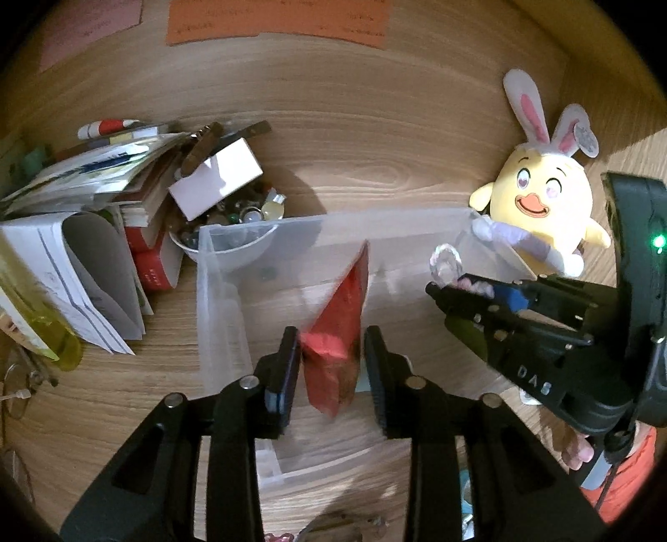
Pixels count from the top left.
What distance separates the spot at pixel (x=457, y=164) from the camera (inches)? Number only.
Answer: 11.8
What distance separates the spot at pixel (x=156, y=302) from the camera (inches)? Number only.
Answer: 7.8
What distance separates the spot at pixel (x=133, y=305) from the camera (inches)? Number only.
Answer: 6.3
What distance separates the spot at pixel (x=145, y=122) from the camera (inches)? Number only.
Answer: 6.7
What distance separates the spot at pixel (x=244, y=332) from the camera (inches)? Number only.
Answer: 7.6
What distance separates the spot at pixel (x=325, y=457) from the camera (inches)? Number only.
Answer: 5.4
